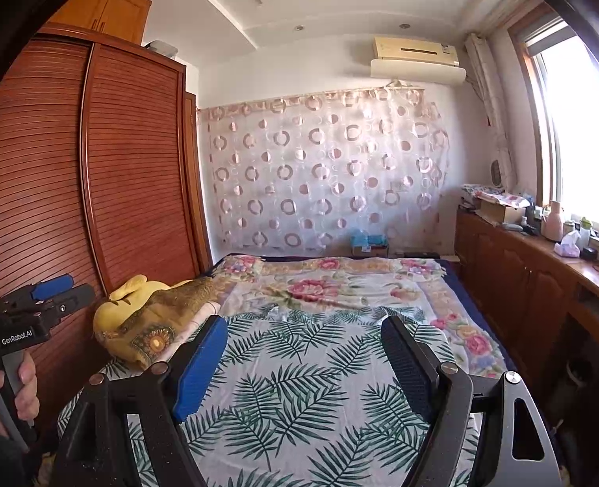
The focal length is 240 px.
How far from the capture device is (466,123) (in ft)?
5.31

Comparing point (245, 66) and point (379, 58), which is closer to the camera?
point (379, 58)

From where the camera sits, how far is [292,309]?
923 millimetres

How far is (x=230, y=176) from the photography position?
2.10 meters

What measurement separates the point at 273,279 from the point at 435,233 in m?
1.52

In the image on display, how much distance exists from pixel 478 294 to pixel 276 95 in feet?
7.64

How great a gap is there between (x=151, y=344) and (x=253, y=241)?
1925 mm

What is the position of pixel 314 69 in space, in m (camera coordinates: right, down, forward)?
(0.121, -1.541, 1.760)

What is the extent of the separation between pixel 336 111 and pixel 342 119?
91 millimetres

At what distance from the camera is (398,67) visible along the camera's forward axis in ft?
4.87

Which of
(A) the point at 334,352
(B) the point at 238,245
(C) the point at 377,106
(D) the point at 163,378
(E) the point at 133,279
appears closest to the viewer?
(D) the point at 163,378

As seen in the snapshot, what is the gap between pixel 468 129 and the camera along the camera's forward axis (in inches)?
64.06

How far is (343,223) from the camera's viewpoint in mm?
2044

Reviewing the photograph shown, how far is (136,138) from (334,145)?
1.50m

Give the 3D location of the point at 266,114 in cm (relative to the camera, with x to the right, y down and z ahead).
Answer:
(-28.7, -112.7, 191.3)

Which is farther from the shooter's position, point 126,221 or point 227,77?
point 227,77

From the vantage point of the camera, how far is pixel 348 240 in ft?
6.79

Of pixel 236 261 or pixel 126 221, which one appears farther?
pixel 236 261

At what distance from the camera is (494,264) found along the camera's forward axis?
1276 millimetres

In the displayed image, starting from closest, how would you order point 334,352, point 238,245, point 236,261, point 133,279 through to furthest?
point 334,352 < point 133,279 < point 236,261 < point 238,245

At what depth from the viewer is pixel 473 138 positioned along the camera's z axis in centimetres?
163.7

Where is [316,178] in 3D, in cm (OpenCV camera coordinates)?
(13.6, -54.3, 198.6)

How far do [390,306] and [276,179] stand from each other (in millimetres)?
1506
